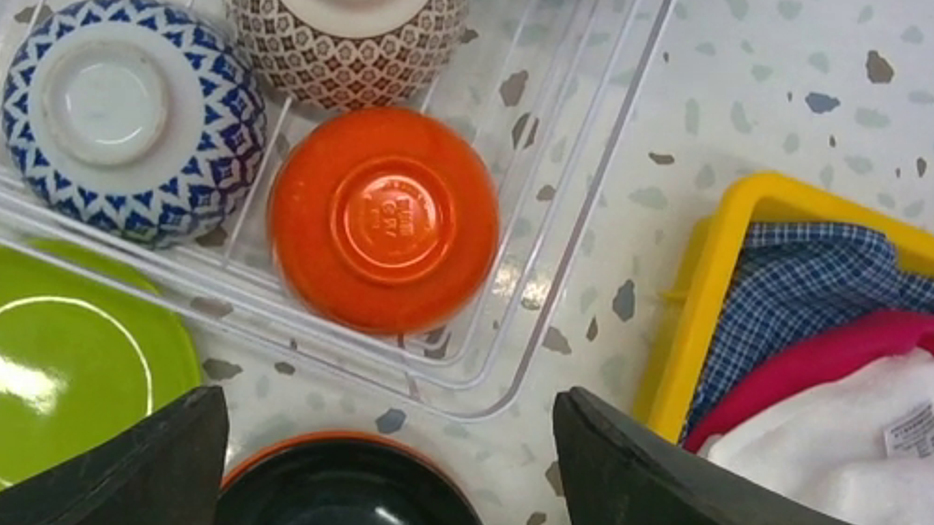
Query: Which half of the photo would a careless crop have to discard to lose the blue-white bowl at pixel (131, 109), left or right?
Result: Left.
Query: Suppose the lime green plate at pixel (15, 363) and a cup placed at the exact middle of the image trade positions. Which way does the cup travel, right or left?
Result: Left.
